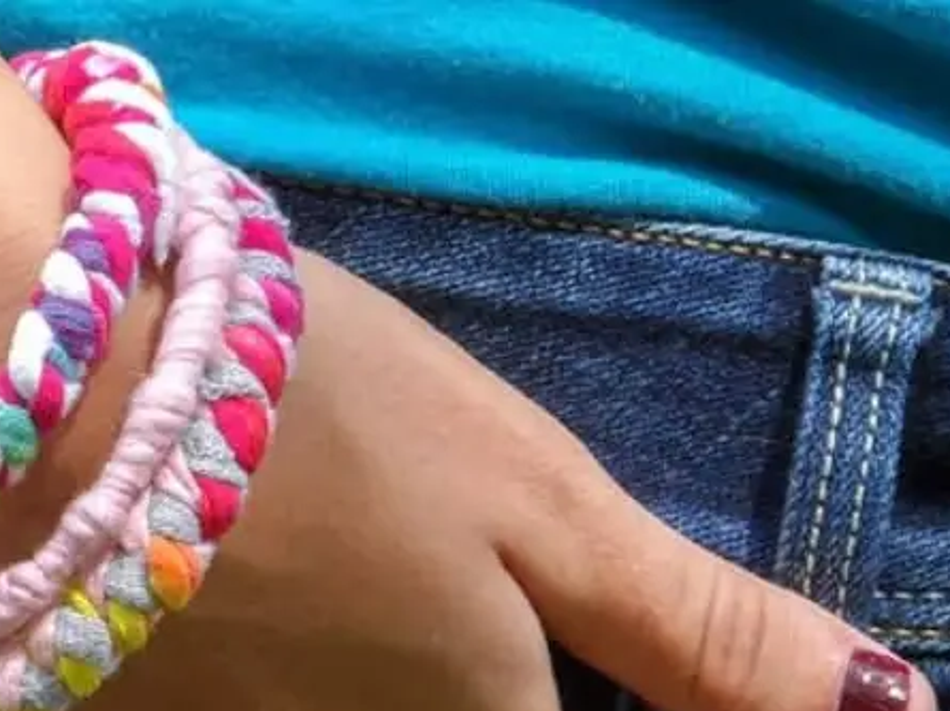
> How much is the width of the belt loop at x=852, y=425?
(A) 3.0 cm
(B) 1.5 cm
(B) 1.5 cm
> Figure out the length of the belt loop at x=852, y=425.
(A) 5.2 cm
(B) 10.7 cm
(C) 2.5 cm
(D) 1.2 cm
(A) 5.2 cm
